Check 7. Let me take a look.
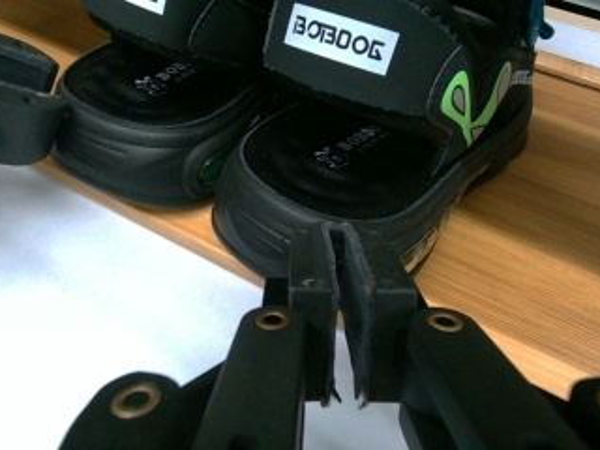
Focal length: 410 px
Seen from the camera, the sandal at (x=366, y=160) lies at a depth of 12 cm.
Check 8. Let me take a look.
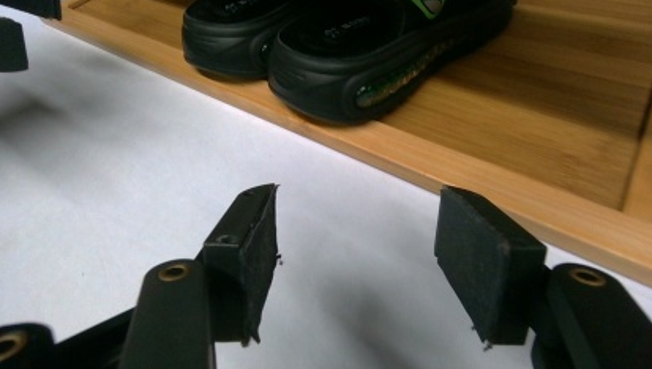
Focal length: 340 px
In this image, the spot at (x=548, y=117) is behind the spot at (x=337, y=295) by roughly 3 cm.
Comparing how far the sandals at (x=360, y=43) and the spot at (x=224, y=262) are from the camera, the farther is the sandals at (x=360, y=43).
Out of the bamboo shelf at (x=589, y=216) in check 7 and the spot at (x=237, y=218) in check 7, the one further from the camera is the bamboo shelf at (x=589, y=216) in check 7.
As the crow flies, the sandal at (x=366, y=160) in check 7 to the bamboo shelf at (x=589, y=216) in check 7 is 12 cm.
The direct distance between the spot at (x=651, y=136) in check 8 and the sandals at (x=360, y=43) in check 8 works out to 13 cm.
